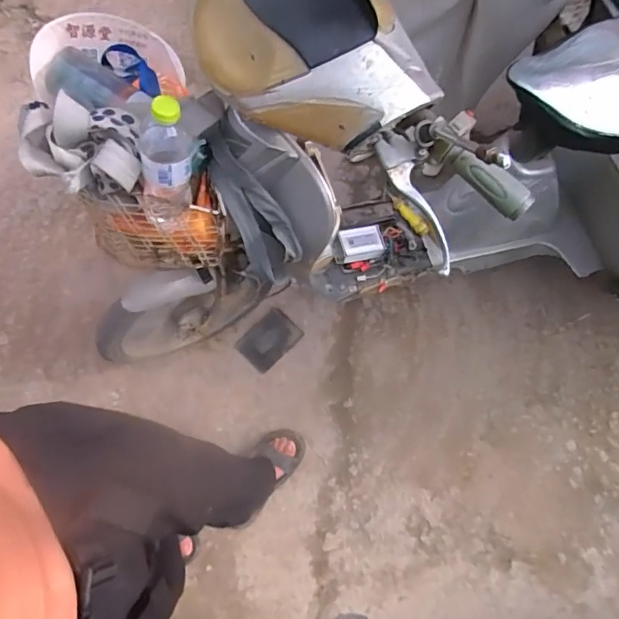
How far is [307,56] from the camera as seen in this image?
1.565 feet

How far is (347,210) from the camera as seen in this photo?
1.243 metres

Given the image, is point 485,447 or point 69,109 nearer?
point 69,109

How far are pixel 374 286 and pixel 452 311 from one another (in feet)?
1.474

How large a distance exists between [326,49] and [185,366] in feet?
3.555

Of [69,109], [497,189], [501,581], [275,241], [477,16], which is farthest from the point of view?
[501,581]

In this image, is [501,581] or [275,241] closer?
[275,241]

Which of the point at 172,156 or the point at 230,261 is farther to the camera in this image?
the point at 230,261

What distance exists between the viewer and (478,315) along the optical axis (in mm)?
1487

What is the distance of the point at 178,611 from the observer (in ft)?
4.198

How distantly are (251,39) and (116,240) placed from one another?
1.414ft

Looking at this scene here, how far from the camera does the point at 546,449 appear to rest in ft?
4.615

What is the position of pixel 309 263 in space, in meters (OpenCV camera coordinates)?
(0.000, -0.074, 0.780)

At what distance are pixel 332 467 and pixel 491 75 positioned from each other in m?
1.073

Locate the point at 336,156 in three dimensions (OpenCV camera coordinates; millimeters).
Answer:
(90, -502, 1603)

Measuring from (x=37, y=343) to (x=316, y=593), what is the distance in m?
1.052

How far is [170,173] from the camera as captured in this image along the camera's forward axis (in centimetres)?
62.3

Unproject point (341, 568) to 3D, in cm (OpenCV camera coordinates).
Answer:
(8.4, 69.2, 130.6)

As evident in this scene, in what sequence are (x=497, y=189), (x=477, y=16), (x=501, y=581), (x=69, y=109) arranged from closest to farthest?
(x=497, y=189) → (x=69, y=109) → (x=477, y=16) → (x=501, y=581)

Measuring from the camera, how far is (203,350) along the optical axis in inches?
55.95

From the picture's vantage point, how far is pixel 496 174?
0.495m

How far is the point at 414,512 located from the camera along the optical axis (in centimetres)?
134.3

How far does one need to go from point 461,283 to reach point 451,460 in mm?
529
